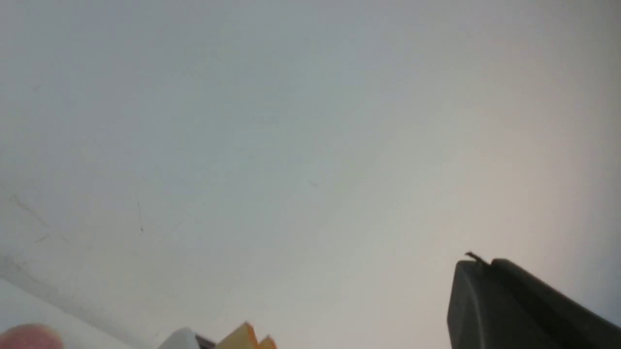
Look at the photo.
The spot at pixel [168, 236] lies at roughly 79.1 centimeters from the camera.
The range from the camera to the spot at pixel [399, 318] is 99.3 centimeters.
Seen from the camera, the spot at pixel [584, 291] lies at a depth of 111.7 centimeters.
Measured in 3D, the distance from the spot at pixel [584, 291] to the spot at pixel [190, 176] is 101.1 centimeters.
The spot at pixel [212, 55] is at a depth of 72.4 centimeters.
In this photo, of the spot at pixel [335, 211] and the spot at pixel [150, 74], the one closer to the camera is the spot at pixel [150, 74].
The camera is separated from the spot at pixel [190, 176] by 77.3 centimeters.
